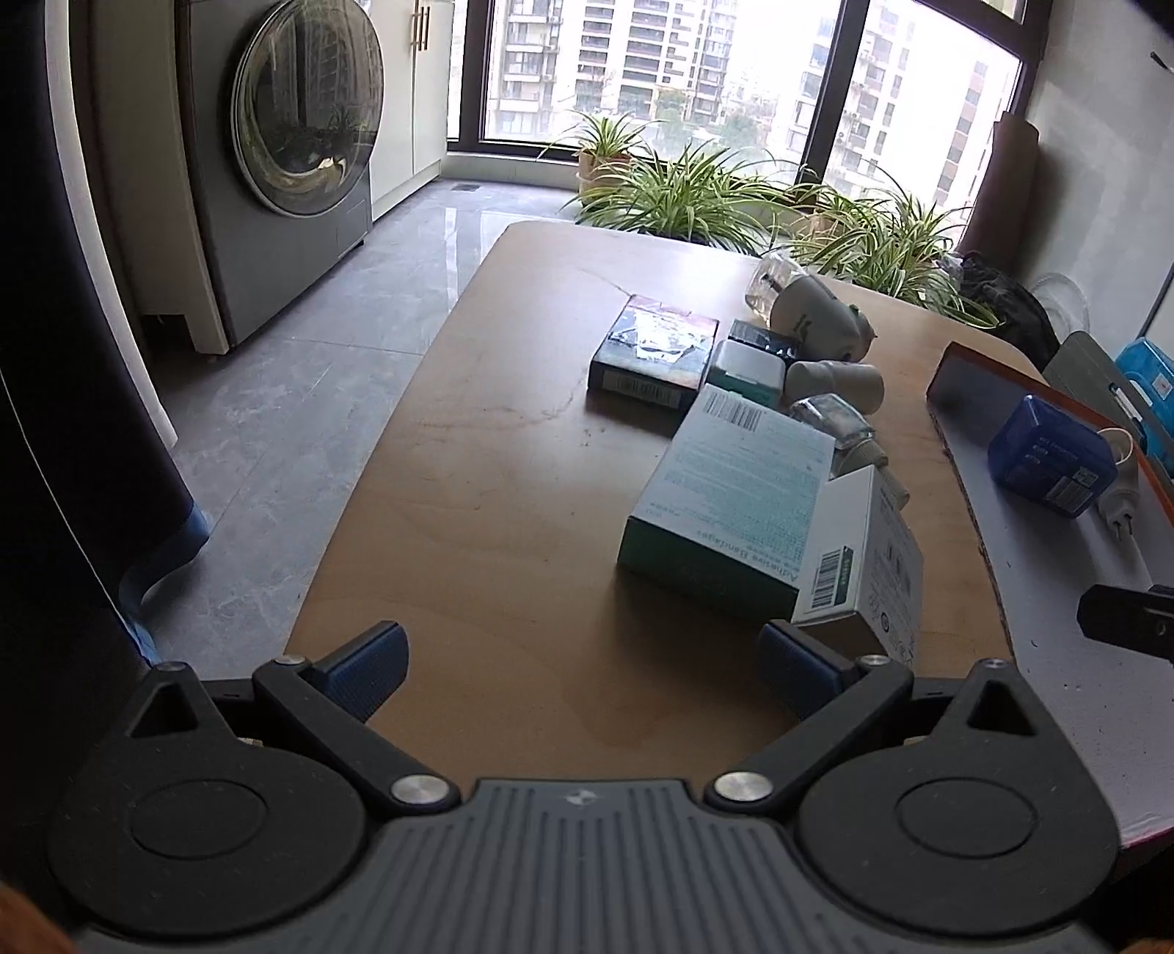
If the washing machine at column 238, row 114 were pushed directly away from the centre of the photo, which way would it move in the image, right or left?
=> left
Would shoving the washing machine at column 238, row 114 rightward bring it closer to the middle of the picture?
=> yes
